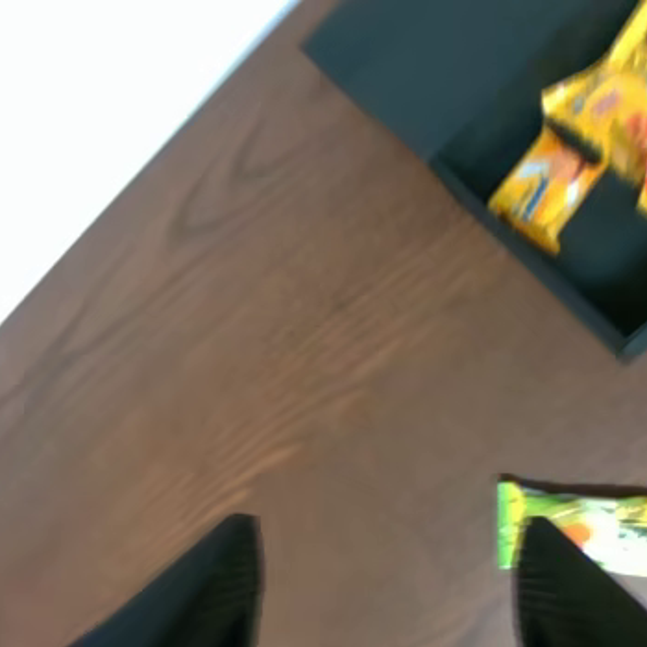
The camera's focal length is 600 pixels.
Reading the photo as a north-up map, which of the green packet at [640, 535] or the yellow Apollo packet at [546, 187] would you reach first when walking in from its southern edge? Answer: The green packet.
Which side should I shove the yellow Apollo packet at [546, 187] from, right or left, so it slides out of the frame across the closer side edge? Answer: Left.
